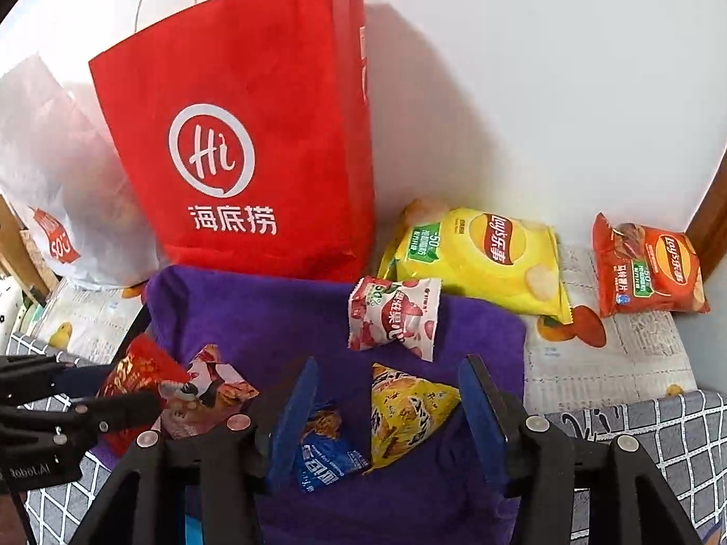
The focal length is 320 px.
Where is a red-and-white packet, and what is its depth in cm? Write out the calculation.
Location: (386, 310)
Edges: (349, 311), (436, 320)
Span in the image = sqrt((436 - 349)^2 + (320 - 311)^2) = 87 px
Physical span: about 7.1 cm
Distance from the camera = focal length * physical span / span in the image = 320 * 7.1 / 87 = 26.1 cm
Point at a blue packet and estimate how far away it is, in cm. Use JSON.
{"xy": [325, 457], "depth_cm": 18.8}
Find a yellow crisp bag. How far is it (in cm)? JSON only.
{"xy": [502, 261], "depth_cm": 28.9}
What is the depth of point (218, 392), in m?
0.18
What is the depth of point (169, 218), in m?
0.26
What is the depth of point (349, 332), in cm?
27.3
